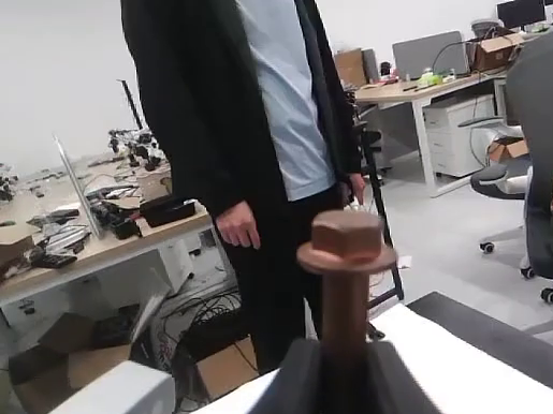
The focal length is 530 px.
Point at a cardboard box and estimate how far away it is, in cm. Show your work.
Position in the image: (490, 54)
Edge pixels: (492, 38), (502, 67)
Size in pixels = √((502 − 492)² + (67 − 38)²) = 31 px
Physical size ≈ 18.7 cm
Depth = focal length × physical size ÷ size in pixels = 530 × 18.7 ÷ 31 = 319.7 cm
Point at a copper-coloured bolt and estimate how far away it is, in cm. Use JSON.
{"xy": [347, 251], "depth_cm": 10.3}
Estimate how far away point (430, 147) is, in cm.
366.0
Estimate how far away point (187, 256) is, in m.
3.187
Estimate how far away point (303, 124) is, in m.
1.230
